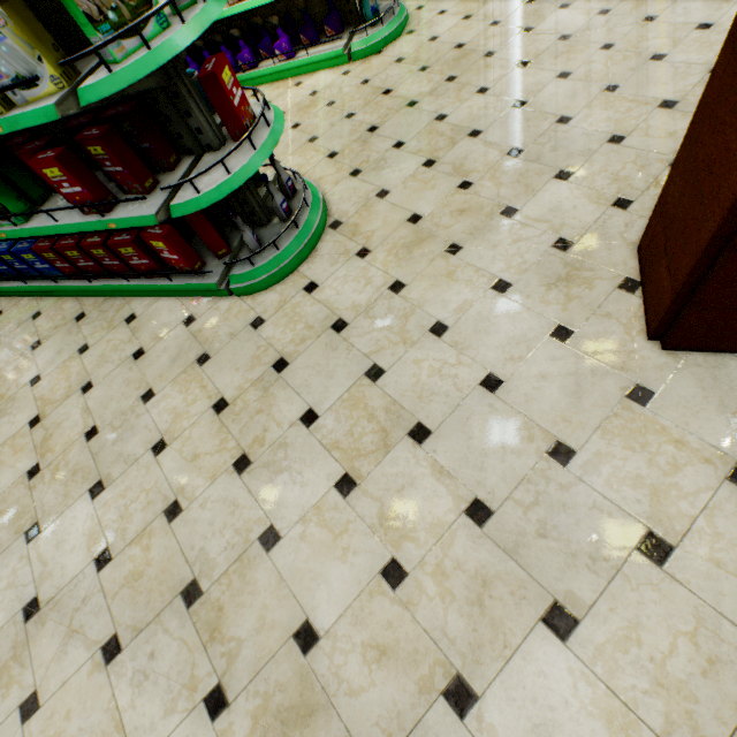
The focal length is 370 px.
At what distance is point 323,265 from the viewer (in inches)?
104

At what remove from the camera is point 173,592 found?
70.1 inches

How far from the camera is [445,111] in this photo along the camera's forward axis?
10.5 ft

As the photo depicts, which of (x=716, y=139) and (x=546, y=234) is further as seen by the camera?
(x=546, y=234)

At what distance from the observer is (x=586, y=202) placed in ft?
7.38

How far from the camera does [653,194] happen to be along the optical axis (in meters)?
2.14

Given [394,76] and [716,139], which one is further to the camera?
[394,76]

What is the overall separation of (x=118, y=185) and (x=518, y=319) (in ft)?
8.53

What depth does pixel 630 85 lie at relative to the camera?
2.67 m

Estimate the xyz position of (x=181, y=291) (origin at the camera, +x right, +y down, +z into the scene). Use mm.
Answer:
(-1456, -596, 2867)

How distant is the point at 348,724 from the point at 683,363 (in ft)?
6.59

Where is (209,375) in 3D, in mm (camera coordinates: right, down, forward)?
(-1051, 49, 2428)

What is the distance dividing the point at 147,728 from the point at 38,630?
86cm

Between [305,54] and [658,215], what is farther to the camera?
[305,54]

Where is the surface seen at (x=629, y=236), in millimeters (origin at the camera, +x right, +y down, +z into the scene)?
(1446, -731, 2043)

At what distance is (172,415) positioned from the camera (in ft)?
7.71

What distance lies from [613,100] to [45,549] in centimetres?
469

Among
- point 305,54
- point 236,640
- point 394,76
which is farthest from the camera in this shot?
point 305,54

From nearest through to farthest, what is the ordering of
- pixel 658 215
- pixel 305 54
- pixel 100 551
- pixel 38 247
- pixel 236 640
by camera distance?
1. pixel 236 640
2. pixel 658 215
3. pixel 100 551
4. pixel 38 247
5. pixel 305 54

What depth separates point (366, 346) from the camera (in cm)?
218

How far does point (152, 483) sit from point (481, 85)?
13.2 feet

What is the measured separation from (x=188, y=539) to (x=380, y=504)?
3.38 feet

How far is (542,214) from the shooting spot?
2.30m
